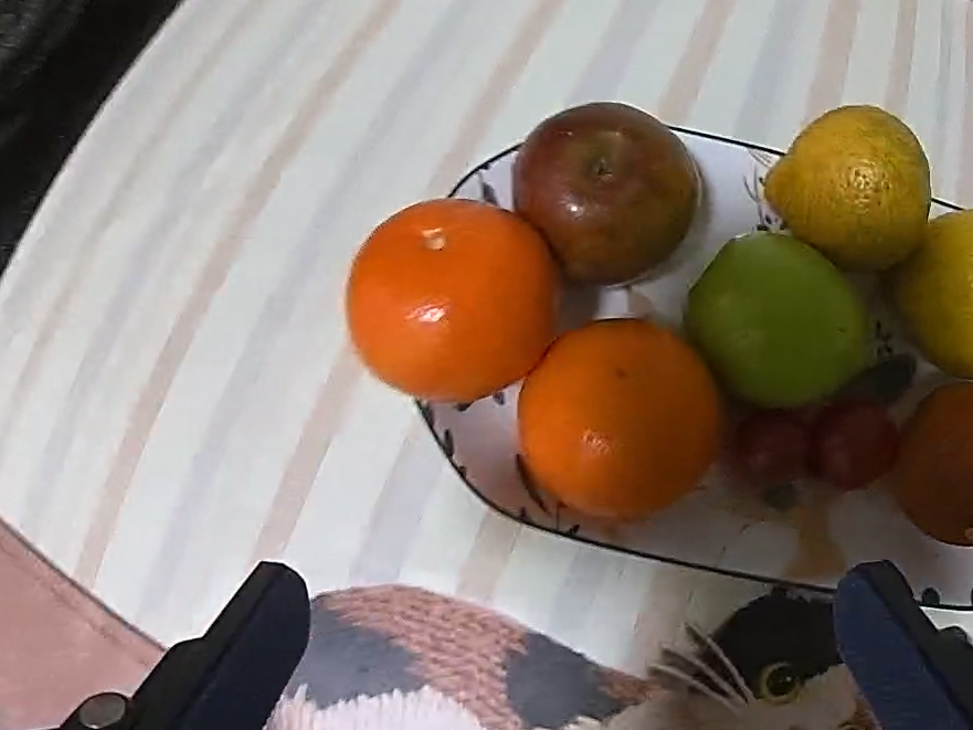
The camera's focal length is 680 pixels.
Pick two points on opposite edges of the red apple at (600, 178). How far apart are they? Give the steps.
True size ~ 6.0 cm
Opposite edges: (552, 117), (665, 261)
Size in pixels = sqrt((665 - 552)**2 + (261 - 117)**2) = 183 px
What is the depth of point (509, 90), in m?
0.291
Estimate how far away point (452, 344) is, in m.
0.186
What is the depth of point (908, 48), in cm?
30.1
